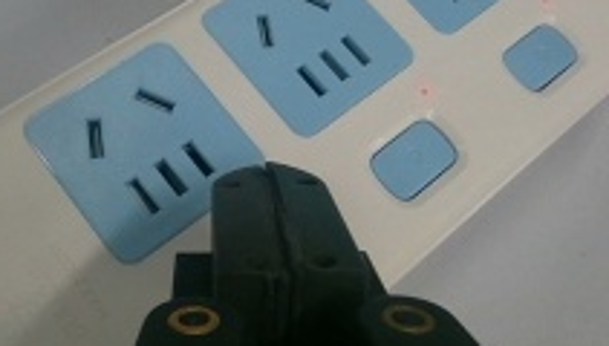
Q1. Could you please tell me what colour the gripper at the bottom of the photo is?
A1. Black or very dark

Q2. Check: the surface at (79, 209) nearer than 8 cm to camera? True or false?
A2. false

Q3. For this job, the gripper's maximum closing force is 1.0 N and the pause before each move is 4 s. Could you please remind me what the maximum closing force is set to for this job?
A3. The maximum closing force is set to 1.0 N.

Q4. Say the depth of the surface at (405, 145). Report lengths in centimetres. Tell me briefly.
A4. I'd say 13.0 cm.

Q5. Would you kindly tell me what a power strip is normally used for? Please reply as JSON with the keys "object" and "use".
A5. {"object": "power strip", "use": "supplying electricity to several plugged-in devices from one outlet"}

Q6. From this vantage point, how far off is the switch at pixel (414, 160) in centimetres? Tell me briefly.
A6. The camera is 13.0 cm from the switch at pixel (414, 160).

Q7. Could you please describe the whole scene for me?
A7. A white power strip with light blue socket panels and matching blue buttons lies diagonally across a pale grey surface. Small red lights glow beside the buttons. A dark gripper reaches in from the bottom of the view, over the near edge of the strip.

